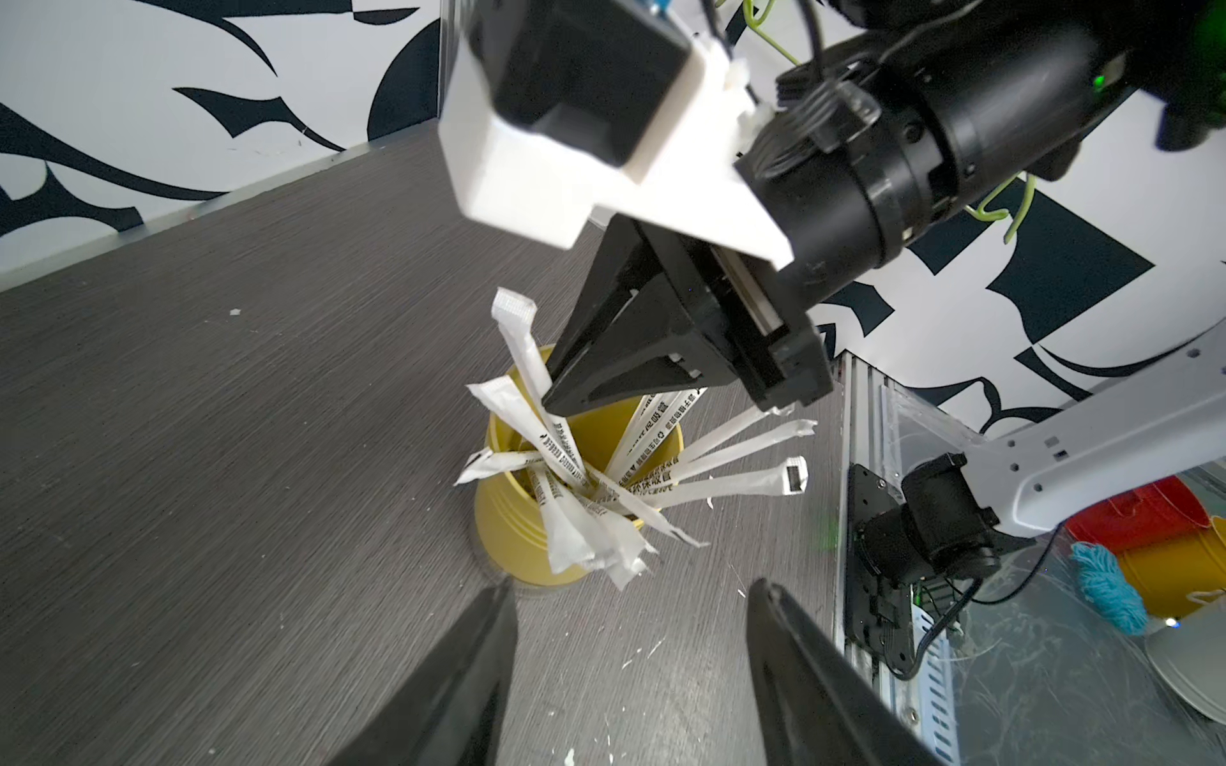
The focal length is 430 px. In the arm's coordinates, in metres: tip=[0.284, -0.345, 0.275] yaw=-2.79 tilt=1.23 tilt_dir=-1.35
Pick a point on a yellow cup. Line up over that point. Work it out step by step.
Yellow cup: at (514, 530)
Spot straight below the gripper: (490, 721)
Error right in the image ~ -0.014 m, ignoring height (the point only appears right of the landing spot because of the viewpoint)
Error up in the image ~ 0.072 m
Image right, in the arm's axes = (cos(yaw), sin(yaw)) = (cos(-2.79), sin(-2.79)) = (-0.939, -0.344)
Image up, in the arm's axes = (-sin(yaw), cos(yaw)) = (0.344, -0.939)
Move = error right * image right + error up * image up = -0.014 * (-0.939, -0.344) + 0.072 * (0.344, -0.939) = (0.038, -0.063) m
New position = tip + move = (0.284, -0.345) + (0.038, -0.063) = (0.322, -0.408) m
Length of the move = sqrt(0.038**2 + (-0.063)**2) = 0.074 m
Lined up already (within 0.02 m)? 0.074 >= 0.02, so no
